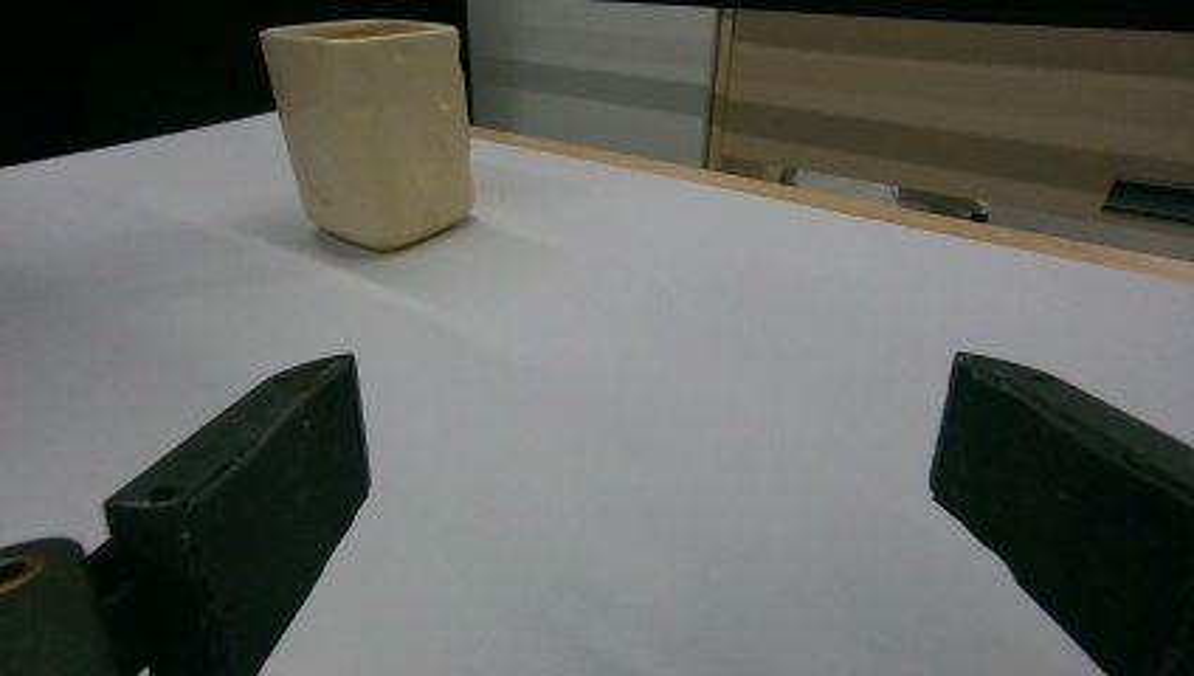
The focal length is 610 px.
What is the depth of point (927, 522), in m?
0.185
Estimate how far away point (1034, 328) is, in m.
0.279
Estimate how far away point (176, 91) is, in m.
0.971
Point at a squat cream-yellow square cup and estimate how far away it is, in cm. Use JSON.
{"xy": [367, 77], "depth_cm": 29.1}
